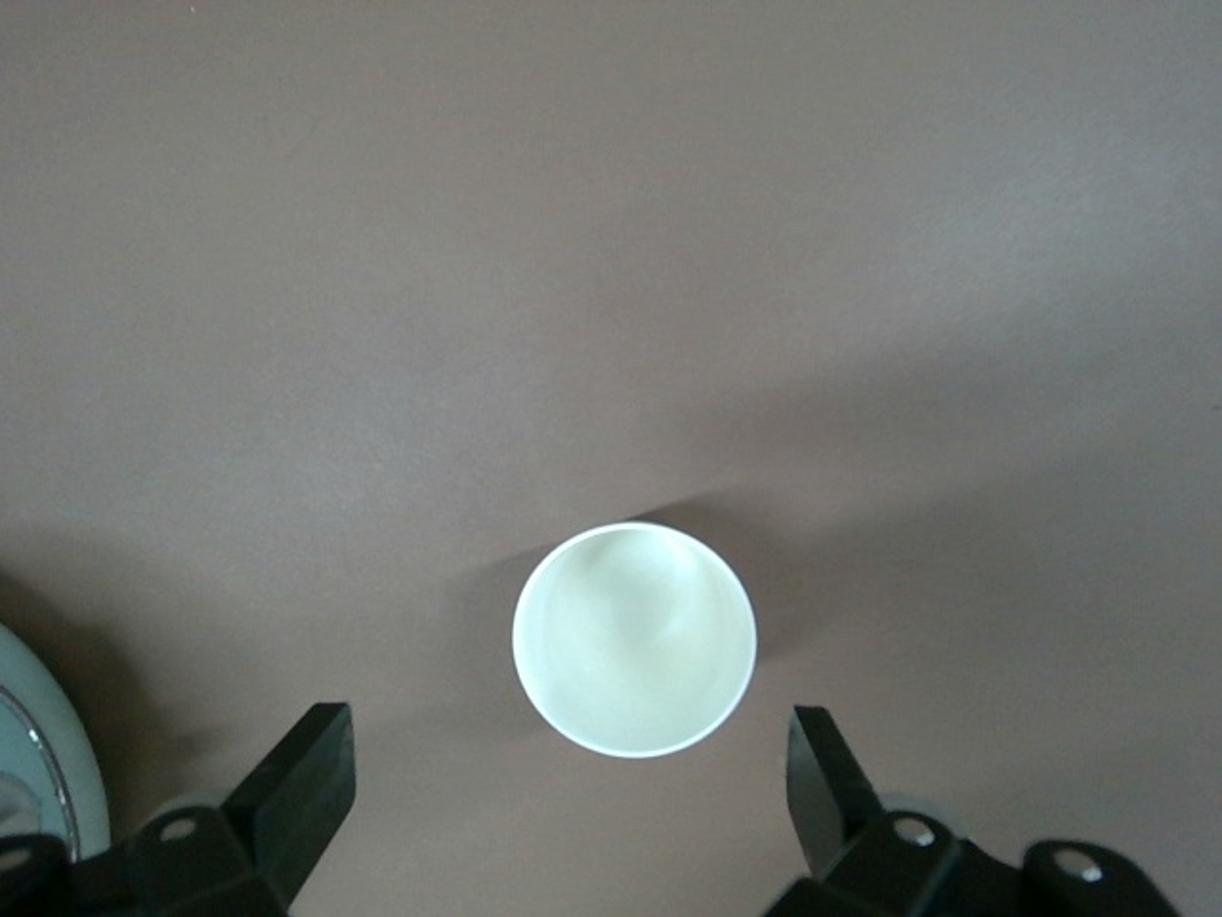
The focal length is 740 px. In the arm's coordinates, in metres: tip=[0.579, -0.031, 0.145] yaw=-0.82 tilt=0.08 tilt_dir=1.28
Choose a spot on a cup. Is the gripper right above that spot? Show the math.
Cup: at (634, 621)
Spot straight below the gripper: (608, 609)
Offset right in the picture ≈ 0.010 m
Offset up in the picture ≈ -0.005 m
Picture right, in the arm's axes = (cos(yaw), sin(yaw)) = (cos(-0.82), sin(-0.82)) = (0.682, -0.731)
Picture up, in the arm's axes = (-sin(yaw), cos(yaw)) = (0.731, 0.682)
Move = offset right × picture right + offset up × picture up = 0.010 × (0.682, -0.731) + (-0.005) × (0.731, 0.682) = (0.003, -0.011) m
New position = tip + move = (0.579, -0.031) + (0.003, -0.011) = (0.582, -0.042) m
Distance to move = √(0.003² + (-0.011)²) = 0.011 m
Lined up (within 0.02 m)? 0.011 < 0.02, so yes
